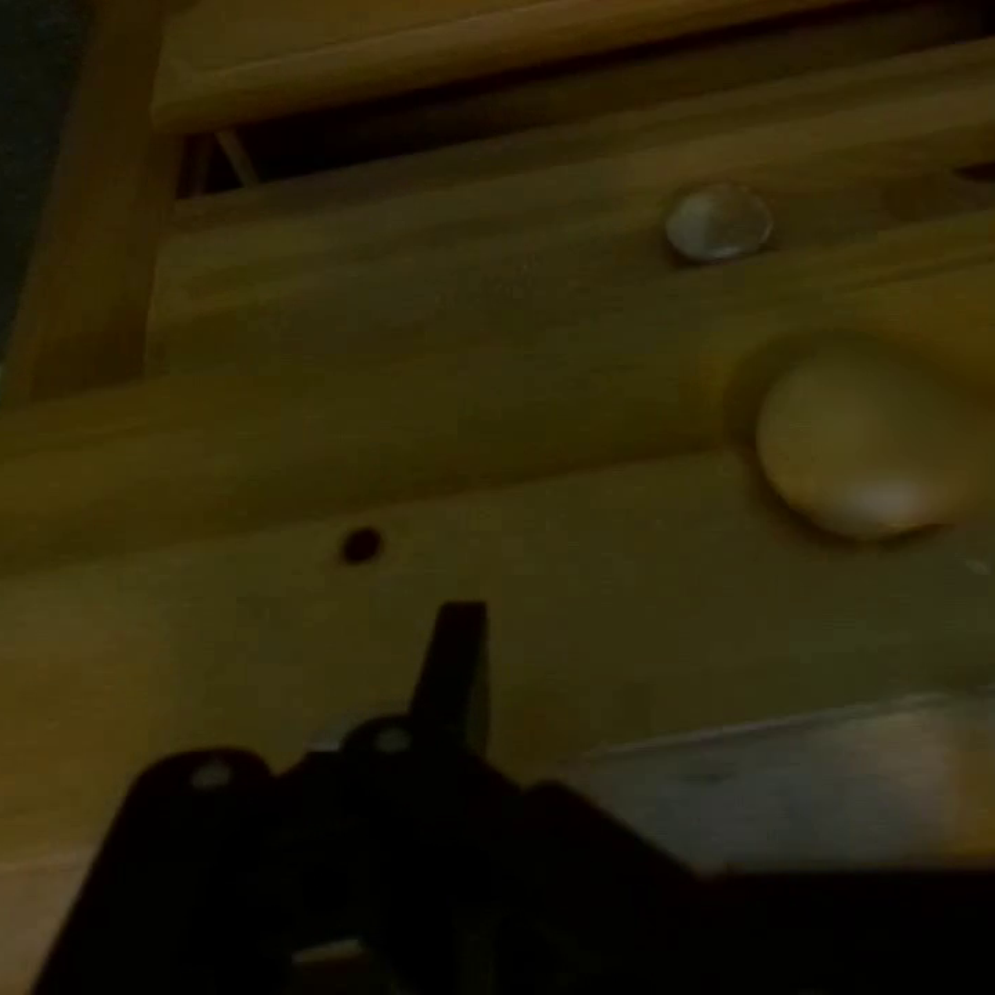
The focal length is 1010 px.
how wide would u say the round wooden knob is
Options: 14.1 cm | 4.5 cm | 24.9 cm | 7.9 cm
4.5 cm
